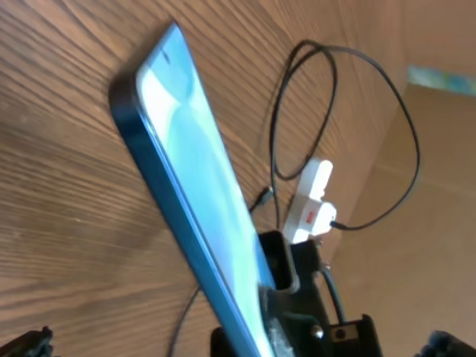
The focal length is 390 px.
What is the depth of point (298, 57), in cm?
43.9
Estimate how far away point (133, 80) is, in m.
0.085
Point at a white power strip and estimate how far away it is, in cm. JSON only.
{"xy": [313, 213], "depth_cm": 56.0}
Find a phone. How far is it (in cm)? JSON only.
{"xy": [159, 102], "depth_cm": 9.5}
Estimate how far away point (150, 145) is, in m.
0.088
